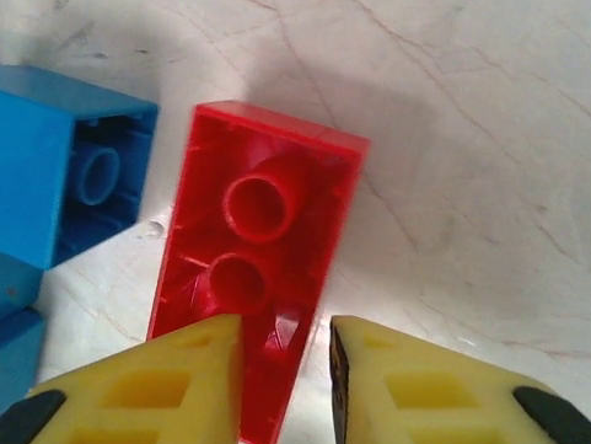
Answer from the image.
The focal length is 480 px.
what in-plane offset gets the end effector aligned with the red lego seen at (262, 231) in the wrist cam view
[cm] Just the number. Use signs: + is left and down.
(0.5, -2.3)
